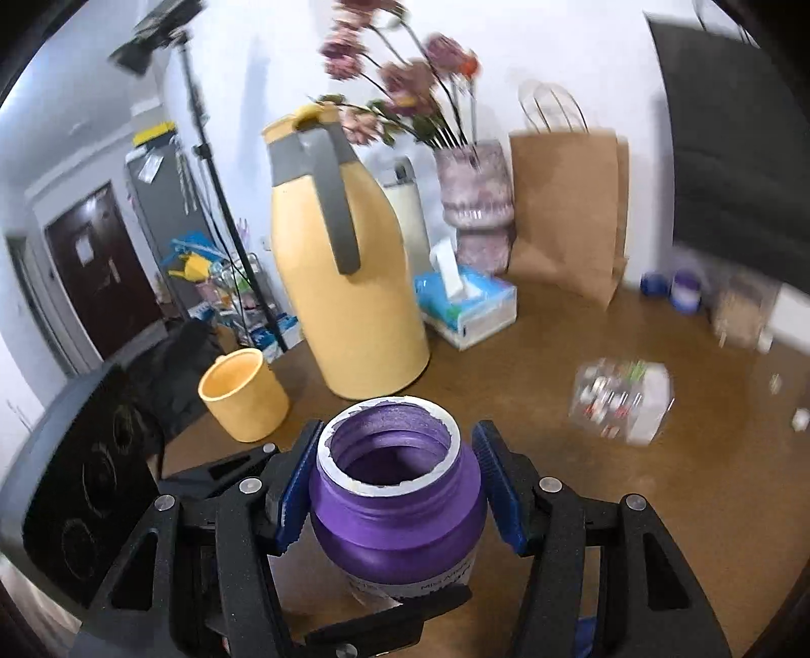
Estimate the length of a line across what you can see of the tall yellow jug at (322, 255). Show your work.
True span ≈ 12.4 cm
Edge pixels: (277, 267), (402, 236)
Span in pixels = sqrt((402 - 277)^2 + (267 - 236)^2) = 129 px
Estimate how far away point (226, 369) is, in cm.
35.5
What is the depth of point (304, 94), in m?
0.670
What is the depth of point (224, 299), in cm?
173.4
